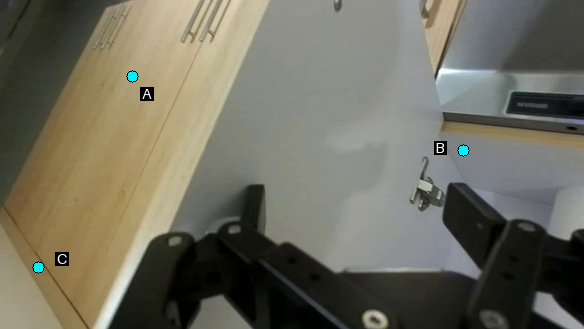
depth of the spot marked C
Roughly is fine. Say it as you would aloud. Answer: one hundred one centimetres
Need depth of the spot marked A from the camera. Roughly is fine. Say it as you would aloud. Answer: one hundred eleven centimetres
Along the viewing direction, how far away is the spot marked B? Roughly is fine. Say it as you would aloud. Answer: forty-eight centimetres
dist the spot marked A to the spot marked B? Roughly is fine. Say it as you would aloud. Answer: one hundred three centimetres
